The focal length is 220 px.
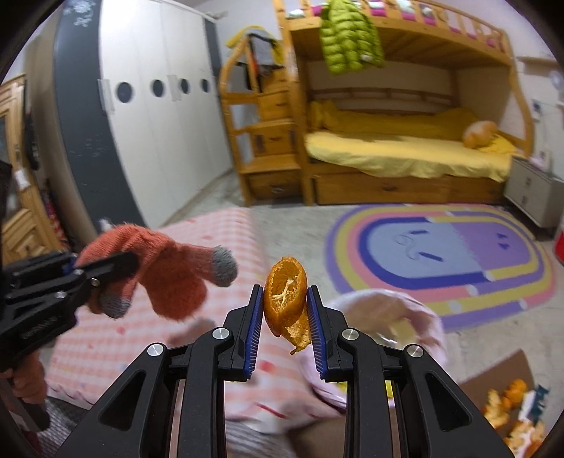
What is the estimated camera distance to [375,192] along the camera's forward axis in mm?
1248

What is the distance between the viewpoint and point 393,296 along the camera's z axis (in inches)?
16.36

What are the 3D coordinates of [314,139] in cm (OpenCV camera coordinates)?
(19.4, -65.6, 130.8)

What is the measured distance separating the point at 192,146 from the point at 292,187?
1.066 metres

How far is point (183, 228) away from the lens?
50.4cm

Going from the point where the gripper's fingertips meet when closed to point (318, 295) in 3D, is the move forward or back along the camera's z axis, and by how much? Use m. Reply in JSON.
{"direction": "back", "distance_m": 0.024}

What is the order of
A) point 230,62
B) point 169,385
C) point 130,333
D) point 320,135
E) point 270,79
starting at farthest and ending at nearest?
point 270,79 → point 320,135 → point 230,62 → point 130,333 → point 169,385

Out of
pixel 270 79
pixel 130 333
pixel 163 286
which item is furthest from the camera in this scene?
pixel 270 79

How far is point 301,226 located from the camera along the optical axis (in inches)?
48.29

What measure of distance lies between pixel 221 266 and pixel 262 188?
1447mm

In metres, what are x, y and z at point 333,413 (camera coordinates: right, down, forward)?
(0.072, 0.257, 0.239)

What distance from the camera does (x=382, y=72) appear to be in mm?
1760

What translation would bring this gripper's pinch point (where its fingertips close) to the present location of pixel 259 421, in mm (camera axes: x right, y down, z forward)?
(-25, 136, 22)

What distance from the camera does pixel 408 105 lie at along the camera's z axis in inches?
75.22

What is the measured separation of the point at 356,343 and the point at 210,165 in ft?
7.485

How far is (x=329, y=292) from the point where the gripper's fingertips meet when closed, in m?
0.706

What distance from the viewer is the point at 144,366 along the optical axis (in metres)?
0.053

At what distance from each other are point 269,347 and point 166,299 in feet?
0.437

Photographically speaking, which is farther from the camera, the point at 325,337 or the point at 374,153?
the point at 374,153

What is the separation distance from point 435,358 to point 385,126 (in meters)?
2.140

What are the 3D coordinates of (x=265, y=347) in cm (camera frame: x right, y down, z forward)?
(-2.3, 12.6, 23.1)

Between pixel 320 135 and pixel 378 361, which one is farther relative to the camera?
pixel 320 135

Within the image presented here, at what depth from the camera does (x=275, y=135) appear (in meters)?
1.509

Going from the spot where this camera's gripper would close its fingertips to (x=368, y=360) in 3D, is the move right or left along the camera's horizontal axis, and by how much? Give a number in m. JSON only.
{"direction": "right", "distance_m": 0.027}

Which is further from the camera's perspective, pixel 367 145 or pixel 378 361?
pixel 367 145

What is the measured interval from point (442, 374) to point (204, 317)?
272mm

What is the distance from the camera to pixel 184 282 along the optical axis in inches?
6.65
